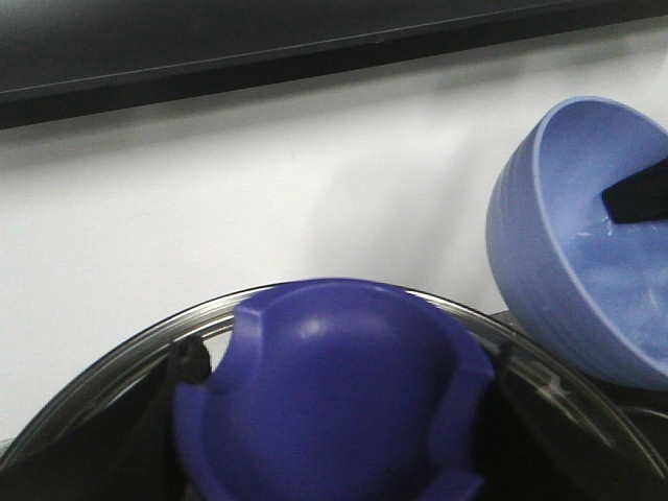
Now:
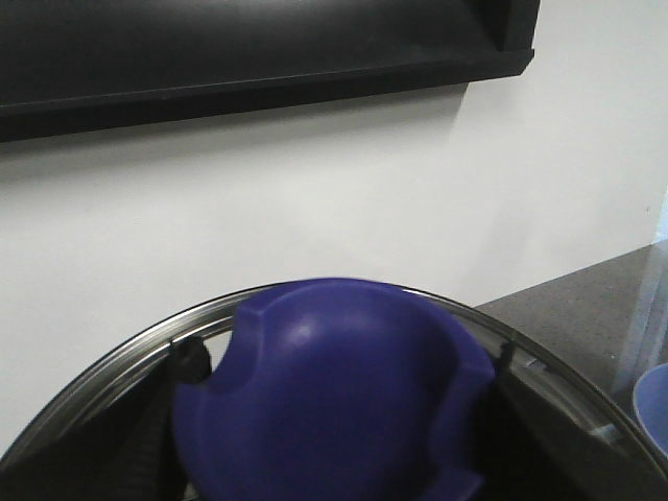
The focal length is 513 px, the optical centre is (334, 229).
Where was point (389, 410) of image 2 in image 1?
moved
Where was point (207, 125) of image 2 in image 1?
[402, 71]
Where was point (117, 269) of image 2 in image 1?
[315, 212]
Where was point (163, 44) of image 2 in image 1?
out of view
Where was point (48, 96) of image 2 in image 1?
[279, 46]
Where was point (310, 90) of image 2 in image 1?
[520, 26]
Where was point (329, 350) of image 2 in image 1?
moved
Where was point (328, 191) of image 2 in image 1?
[517, 138]
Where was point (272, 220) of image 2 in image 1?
[458, 168]
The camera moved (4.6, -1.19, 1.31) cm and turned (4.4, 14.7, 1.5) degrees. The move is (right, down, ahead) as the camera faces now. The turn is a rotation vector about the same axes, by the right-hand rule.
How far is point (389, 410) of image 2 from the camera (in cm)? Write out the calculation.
In image 1: it moved, so can't triangulate
Depth by eye ≈ 10.3 cm
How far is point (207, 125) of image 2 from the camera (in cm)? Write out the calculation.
In image 1: (402, 71)
Lens distortion: small
With the camera's turn undone = (402, 71) rotated by (-4.4, -14.7, -1.5) degrees = (266, 113)
Parallax in x = 266 − 207 = 59 px
Pixels from centre = 266 − 334 = -68 px
Depth = (focal length × move right − pixels from centre × move ahead) / parallax = (513 × 4.6 − (-68) × 1.31) / 59 = (2359.8 − (-89.08)) / 59 = 2448.88 / 59 = 41.5 cm
